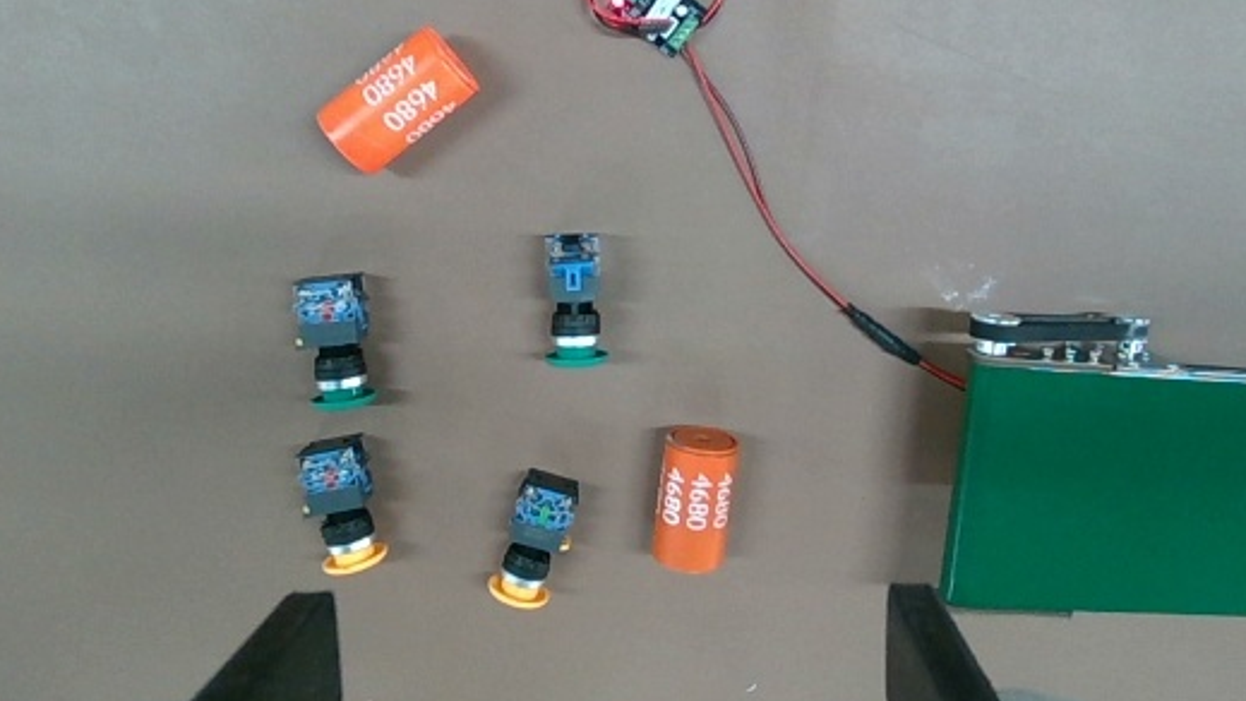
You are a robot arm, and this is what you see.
A gripper closing on the orange cylinder seen at column 699, row 469 needs an opening of about 45mm.
